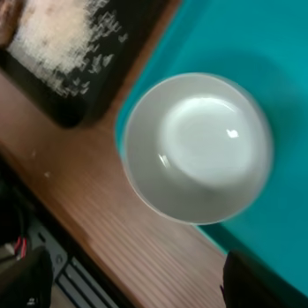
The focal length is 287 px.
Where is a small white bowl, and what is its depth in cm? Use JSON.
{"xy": [198, 145], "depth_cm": 26.7}
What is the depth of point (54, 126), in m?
0.358
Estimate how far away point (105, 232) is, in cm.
33.4
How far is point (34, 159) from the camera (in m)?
0.380
